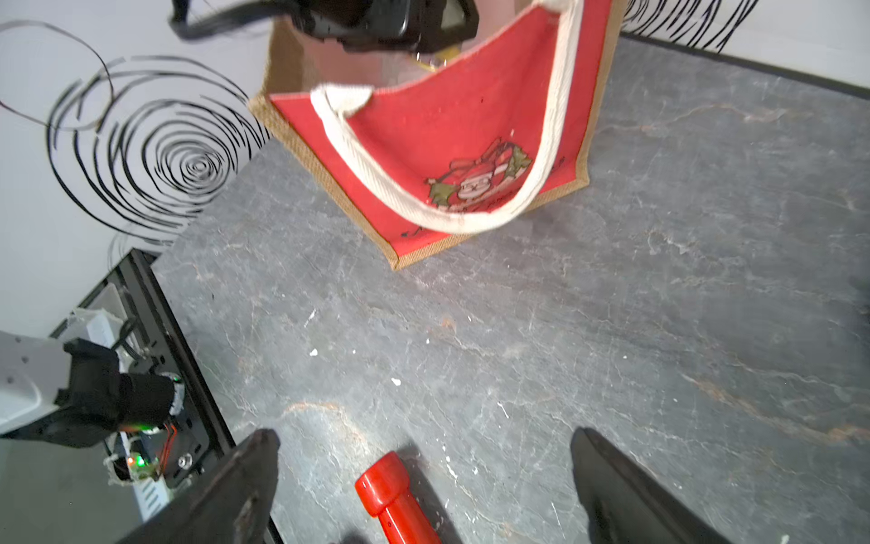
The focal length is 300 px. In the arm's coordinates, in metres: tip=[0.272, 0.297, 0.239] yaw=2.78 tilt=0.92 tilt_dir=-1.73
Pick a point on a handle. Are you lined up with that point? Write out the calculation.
Handle: at (336, 100)
Going straight down, the gripper lands at: (487, 430)
Offset right in the image: about -0.050 m
Offset up in the image: about 0.154 m
Image right, in the arm's axes = (cos(yaw), sin(yaw)) = (cos(2.78), sin(2.78)) = (-0.935, 0.354)
Image up, in the arm's axes = (-sin(yaw), cos(yaw)) = (-0.354, -0.935)
Move = offset right * image right + offset up * image up = -0.050 * (-0.935, 0.354) + 0.154 * (-0.354, -0.935) = (-0.008, -0.162) m
Target = tip + move = (0.272, 0.297) + (-0.008, -0.162) = (0.264, 0.135) m
Length of the move = sqrt((-0.008)^2 + (-0.162)^2) = 0.162 m
Lined up (within 0.02 m)? 0.162 >= 0.02, so no
